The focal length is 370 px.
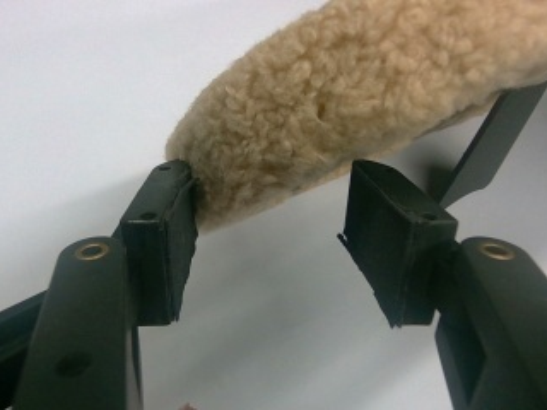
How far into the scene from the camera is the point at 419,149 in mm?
220

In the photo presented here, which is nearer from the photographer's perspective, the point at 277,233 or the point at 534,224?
the point at 277,233

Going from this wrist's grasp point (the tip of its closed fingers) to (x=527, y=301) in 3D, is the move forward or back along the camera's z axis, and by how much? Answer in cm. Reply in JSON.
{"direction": "back", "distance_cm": 4.5}

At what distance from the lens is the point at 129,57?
0.200 metres

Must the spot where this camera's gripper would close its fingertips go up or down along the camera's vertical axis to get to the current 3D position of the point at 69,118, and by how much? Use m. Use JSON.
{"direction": "up", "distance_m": 0.037}

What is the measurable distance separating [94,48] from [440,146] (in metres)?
0.205

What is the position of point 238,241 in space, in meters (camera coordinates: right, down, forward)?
(-0.016, 0.017, 0.167)

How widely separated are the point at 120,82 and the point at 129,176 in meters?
0.058

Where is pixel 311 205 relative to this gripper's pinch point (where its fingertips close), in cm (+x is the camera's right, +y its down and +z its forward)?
(2.1, 0.5, 7.7)

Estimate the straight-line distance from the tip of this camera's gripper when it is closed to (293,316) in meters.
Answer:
0.073

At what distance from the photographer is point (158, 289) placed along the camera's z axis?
0.079m

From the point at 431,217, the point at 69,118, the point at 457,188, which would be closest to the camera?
the point at 431,217

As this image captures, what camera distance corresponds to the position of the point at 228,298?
154mm

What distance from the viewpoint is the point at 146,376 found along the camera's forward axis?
5.26 inches

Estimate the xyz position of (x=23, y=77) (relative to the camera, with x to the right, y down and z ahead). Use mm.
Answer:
(-126, -64, 177)

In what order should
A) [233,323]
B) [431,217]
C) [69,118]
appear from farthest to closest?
1. [69,118]
2. [233,323]
3. [431,217]

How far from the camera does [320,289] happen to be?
0.545 feet

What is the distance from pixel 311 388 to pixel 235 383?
31 millimetres

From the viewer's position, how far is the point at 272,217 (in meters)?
0.177

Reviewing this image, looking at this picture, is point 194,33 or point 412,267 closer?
point 412,267

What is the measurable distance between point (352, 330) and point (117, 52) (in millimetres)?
188

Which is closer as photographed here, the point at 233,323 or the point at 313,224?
the point at 233,323

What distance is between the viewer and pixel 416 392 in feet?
0.511

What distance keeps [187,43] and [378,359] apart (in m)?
0.195

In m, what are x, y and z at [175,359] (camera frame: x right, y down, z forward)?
(-0.037, 0.059, 0.139)

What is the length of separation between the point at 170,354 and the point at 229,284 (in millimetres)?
36

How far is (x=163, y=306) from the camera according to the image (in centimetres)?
8.0
